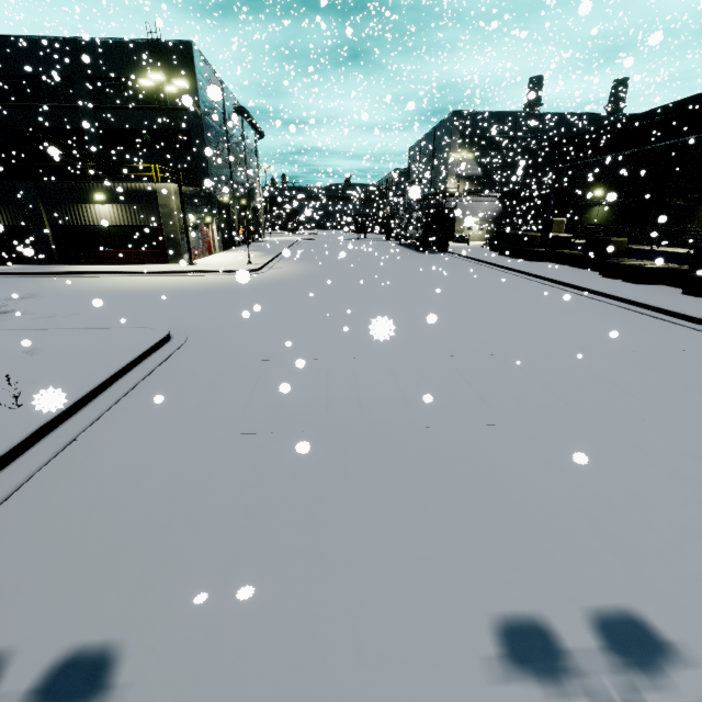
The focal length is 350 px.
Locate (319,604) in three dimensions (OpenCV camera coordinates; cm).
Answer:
(-26, 214, 296)

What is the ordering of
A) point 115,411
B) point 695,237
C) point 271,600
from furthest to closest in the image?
point 695,237
point 115,411
point 271,600

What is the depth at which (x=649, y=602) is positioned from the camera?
298 centimetres

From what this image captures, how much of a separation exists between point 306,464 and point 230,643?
6.98ft

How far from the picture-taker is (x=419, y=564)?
10.9ft

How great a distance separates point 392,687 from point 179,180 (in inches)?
973

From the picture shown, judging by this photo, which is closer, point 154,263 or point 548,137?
point 154,263

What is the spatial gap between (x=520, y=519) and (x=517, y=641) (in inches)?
51.4

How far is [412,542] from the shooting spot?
3543mm

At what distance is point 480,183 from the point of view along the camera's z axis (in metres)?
45.3

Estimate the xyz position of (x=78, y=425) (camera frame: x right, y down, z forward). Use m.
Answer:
(-4.23, 1.15, 5.45)

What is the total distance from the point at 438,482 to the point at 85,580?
371 centimetres

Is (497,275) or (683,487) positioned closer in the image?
(683,487)

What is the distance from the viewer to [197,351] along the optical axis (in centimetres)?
867

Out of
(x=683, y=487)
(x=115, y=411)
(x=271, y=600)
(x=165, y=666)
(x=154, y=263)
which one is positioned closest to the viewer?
(x=165, y=666)

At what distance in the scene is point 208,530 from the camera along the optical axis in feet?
12.1

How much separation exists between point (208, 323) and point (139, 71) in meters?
27.4

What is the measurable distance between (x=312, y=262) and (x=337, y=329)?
1703 cm

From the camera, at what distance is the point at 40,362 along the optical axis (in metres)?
7.33

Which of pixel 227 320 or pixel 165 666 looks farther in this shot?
pixel 227 320

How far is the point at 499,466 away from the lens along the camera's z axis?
4629mm

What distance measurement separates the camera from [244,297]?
47.8ft

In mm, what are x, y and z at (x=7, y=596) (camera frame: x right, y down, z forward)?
(-2979, 2124, 3041)
